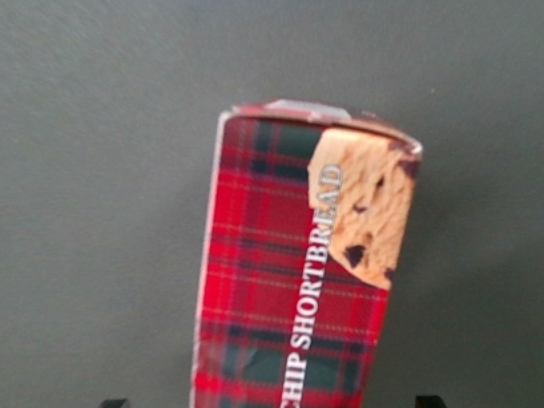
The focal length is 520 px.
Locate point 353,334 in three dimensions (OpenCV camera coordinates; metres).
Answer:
(0.018, 0.029, 0.114)

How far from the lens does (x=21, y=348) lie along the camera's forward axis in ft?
0.653

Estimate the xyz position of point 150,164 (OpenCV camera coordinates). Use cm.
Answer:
(-4.2, -1.4, 18.5)

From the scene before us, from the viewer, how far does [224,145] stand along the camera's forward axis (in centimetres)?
11.0

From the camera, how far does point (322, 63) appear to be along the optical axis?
0.578 ft

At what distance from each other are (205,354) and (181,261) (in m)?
0.076

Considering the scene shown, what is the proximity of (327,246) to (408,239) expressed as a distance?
0.282 feet

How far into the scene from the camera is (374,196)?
10.8 centimetres

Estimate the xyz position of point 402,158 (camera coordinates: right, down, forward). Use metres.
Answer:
(0.027, -0.009, 0.106)

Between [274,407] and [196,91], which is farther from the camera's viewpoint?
[196,91]

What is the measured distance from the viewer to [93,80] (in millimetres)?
180

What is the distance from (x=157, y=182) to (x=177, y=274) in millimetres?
34

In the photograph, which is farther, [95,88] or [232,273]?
[95,88]

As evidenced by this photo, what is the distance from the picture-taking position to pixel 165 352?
7.79 inches

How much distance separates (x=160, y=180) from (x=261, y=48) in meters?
0.057

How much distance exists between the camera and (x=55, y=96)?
18.2 cm

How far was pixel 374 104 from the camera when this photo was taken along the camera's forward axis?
179 millimetres

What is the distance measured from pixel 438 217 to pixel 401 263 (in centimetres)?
2.2

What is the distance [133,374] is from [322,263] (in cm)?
12.2

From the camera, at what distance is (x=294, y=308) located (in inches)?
4.45

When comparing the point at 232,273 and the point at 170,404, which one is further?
the point at 170,404
